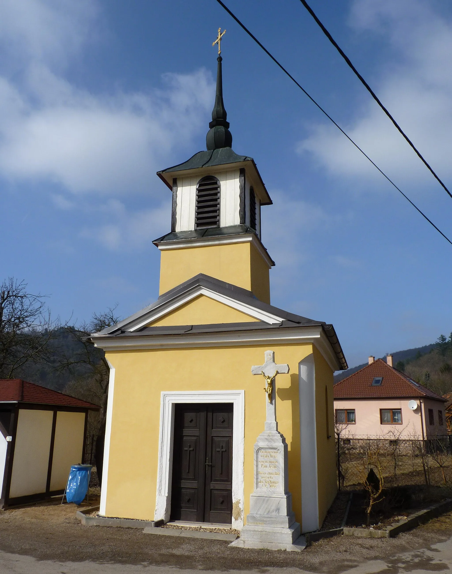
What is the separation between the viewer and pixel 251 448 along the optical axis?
8633 mm

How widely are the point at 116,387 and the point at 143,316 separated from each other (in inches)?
64.0

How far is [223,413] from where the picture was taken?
919 cm

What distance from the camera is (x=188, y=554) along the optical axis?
7.09m

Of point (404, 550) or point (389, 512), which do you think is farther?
point (389, 512)

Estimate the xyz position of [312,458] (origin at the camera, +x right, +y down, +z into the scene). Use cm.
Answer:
(160, 316, 843)

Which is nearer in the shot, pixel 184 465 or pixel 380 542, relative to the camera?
pixel 380 542

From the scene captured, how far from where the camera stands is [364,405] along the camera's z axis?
31328mm

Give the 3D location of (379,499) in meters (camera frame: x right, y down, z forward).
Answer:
(3.27, 4.51, 9.74)

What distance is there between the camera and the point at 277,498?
7.65 meters

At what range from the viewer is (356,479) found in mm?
15844

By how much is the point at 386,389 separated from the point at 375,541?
25.0 m

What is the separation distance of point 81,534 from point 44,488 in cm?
411

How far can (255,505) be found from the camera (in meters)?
7.72

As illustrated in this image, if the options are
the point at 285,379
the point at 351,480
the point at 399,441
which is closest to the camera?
the point at 285,379

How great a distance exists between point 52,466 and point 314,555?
7.90 metres

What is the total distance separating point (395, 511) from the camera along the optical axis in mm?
9727

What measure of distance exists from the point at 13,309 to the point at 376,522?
18630 mm

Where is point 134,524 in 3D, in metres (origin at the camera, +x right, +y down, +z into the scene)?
(-1.75, 4.55, 8.76)

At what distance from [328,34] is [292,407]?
6164 millimetres

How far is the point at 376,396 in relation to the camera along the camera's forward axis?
30828 mm

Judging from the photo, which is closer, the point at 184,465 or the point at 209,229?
the point at 184,465

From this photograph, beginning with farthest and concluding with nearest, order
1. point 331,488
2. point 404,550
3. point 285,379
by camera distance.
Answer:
point 331,488
point 285,379
point 404,550
